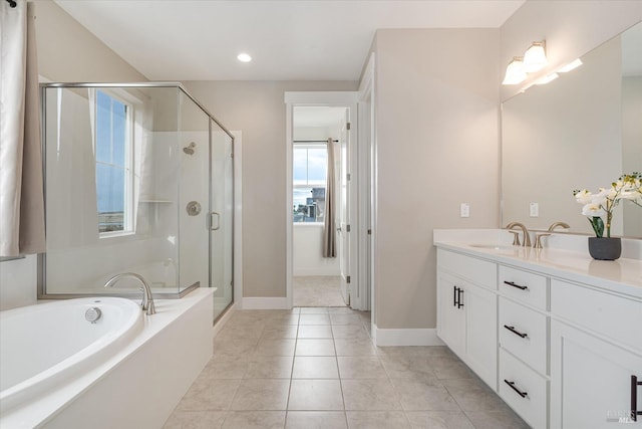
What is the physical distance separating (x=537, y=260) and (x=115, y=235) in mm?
2762

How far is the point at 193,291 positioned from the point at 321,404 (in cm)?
120

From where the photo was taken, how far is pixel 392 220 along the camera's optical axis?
2416mm

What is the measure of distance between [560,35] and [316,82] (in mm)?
2186

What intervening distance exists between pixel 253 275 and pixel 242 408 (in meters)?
1.80

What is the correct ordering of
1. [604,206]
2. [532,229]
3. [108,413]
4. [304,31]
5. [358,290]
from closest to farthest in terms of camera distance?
[108,413] → [604,206] → [532,229] → [304,31] → [358,290]

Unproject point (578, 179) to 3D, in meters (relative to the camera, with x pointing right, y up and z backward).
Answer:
(1.49, 0.20, -1.72)

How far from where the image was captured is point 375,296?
2.49 meters

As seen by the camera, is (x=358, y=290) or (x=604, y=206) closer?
(x=604, y=206)

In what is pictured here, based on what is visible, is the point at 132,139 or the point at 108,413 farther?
the point at 132,139

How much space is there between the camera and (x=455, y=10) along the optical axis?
7.28 feet

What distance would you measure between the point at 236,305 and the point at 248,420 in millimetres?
1872

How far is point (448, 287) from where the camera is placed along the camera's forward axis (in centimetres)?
219

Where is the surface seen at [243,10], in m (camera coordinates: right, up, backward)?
(-0.58, 1.53, -2.22)

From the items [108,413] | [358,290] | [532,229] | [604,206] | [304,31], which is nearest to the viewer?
[108,413]

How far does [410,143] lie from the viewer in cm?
241

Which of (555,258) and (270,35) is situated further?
(270,35)

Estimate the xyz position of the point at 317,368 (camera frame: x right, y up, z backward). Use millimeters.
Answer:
(-24, -1069, -2061)

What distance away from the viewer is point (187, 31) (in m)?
2.48

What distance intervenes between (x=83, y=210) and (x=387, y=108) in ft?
7.95

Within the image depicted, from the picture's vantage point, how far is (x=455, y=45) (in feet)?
8.02

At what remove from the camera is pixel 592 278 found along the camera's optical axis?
1050 mm

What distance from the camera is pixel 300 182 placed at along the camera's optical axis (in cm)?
538
